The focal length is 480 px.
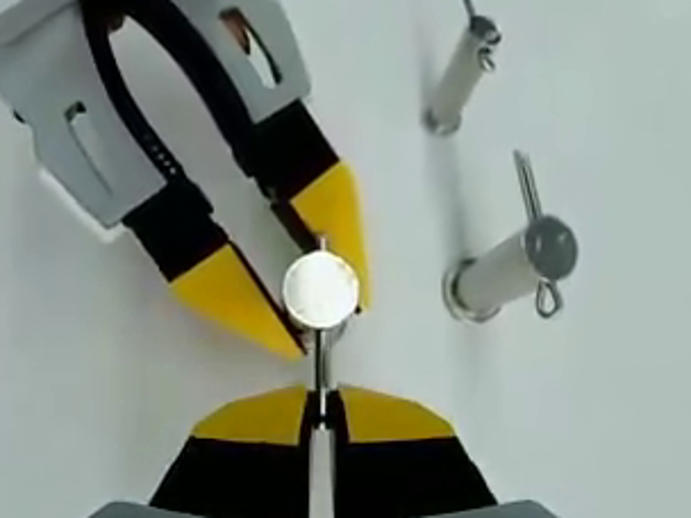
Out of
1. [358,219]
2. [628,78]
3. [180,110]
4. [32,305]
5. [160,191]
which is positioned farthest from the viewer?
[628,78]

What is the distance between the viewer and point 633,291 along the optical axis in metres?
0.198

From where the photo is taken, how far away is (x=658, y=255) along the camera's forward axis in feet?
0.669

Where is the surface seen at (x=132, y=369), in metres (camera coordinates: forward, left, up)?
(0.167, 0.079, -0.044)

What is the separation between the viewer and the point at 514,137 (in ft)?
0.690

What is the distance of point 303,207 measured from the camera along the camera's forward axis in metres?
0.137

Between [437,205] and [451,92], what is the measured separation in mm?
47

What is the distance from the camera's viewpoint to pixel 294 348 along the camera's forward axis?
142 mm

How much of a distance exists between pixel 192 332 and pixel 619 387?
0.597 ft

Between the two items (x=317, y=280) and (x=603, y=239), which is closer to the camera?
(x=317, y=280)

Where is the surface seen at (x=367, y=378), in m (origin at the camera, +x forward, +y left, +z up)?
(0.177, -0.009, -0.045)

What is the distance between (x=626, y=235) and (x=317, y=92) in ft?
0.533

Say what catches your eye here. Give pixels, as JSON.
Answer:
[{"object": "thin cotter pin", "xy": [323, 369]}]

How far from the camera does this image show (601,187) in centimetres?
20.9

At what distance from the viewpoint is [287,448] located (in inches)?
3.25

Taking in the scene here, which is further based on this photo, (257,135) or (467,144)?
(467,144)

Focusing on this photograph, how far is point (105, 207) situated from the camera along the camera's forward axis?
113 millimetres

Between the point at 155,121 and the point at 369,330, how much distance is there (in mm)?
127
